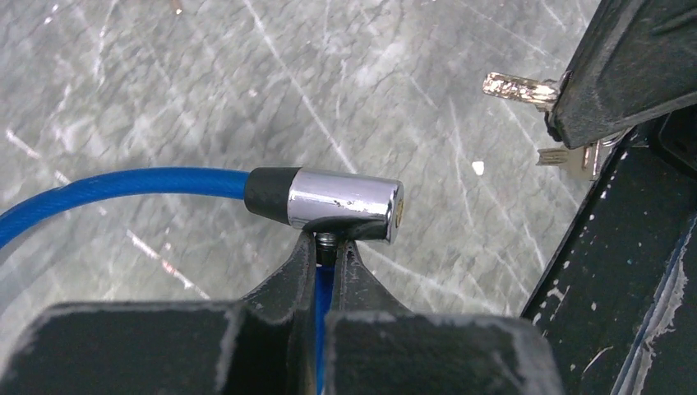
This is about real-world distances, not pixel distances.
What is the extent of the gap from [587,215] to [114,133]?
315 millimetres

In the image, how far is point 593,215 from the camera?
0.242m

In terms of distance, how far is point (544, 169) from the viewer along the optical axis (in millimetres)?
248

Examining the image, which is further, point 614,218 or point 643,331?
point 614,218

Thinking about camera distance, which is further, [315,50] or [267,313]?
[315,50]

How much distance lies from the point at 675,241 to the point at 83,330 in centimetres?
32.6

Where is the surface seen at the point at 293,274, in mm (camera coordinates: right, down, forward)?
(-15, 20, 98)

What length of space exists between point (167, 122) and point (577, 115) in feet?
0.724

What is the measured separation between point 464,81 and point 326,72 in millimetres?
101

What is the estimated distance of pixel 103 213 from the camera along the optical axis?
0.676 feet

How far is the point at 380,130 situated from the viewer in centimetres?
24.1

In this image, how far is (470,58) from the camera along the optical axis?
0.265m

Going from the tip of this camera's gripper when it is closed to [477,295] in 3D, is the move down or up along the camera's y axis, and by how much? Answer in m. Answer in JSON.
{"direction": "down", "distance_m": 0.041}

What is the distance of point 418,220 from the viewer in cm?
22.7

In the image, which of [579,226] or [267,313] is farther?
[579,226]

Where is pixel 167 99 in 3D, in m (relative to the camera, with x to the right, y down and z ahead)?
(-0.117, -0.065, 0.229)

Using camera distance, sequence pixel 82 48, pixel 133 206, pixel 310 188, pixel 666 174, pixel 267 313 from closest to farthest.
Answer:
pixel 267 313 → pixel 310 188 → pixel 133 206 → pixel 82 48 → pixel 666 174

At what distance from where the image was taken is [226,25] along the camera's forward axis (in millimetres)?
249

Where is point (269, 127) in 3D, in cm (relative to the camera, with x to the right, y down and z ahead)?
(-5.1, -4.7, 23.2)

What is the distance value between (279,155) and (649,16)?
0.183 meters

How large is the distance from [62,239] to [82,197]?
67mm

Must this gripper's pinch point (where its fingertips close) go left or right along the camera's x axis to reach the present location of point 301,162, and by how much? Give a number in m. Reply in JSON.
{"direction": "left", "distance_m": 0.024}

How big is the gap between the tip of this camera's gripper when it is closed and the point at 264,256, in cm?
7.6

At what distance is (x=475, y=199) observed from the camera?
236 mm

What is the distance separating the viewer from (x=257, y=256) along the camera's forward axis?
0.210 m

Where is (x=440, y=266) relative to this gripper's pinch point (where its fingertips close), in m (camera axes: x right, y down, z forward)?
(0.064, 0.024, 0.072)

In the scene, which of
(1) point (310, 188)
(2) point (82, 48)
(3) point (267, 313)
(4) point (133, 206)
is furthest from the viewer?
(2) point (82, 48)
